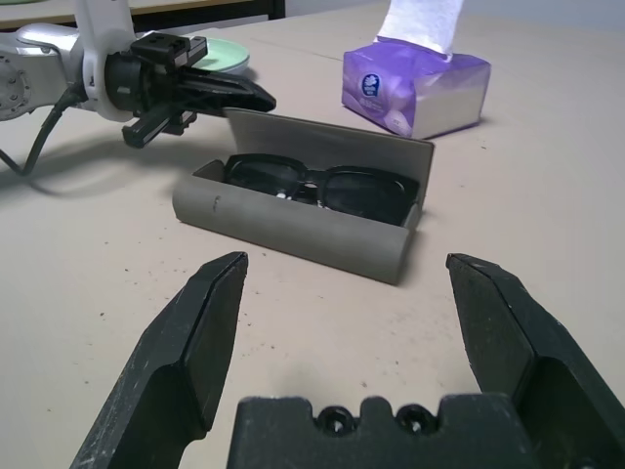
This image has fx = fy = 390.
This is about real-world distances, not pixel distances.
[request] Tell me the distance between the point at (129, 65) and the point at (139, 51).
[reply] 12 mm.
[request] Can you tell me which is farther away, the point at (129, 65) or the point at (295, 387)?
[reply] The point at (129, 65).
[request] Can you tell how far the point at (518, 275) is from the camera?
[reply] 221 mm.
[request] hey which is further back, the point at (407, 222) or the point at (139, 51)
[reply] The point at (139, 51).
